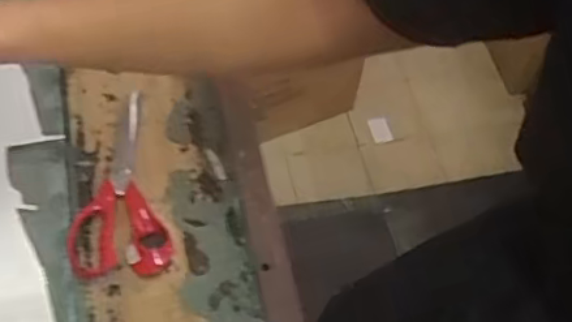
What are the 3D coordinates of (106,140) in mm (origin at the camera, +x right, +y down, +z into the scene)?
(-174, -20, 695)

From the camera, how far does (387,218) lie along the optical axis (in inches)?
70.82

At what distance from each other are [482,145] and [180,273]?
160.7 centimetres

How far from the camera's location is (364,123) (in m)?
2.031

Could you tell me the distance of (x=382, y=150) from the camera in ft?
6.660

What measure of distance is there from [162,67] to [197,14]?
4.7 cm

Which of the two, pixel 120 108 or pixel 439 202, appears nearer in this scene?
pixel 120 108

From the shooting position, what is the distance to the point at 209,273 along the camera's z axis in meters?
0.622

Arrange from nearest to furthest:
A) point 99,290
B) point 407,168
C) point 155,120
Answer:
1. point 99,290
2. point 155,120
3. point 407,168

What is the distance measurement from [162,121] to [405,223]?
46.44 inches

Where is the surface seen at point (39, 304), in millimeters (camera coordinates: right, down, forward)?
(-203, 118, 586)

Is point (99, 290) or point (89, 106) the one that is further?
point (89, 106)

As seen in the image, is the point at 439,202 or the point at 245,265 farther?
the point at 439,202

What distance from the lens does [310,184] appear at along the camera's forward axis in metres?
1.947

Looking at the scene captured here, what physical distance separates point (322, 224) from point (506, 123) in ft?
2.324

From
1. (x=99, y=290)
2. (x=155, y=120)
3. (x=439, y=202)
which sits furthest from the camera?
(x=439, y=202)

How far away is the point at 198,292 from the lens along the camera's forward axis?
61.1 centimetres

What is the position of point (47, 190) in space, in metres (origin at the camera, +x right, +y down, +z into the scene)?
(-0.214, 0.027, 0.643)

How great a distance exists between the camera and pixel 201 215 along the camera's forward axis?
0.653 meters

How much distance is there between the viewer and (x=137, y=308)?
0.600 m

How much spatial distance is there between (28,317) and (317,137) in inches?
56.82

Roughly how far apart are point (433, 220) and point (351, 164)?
0.995ft

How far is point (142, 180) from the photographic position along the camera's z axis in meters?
0.669
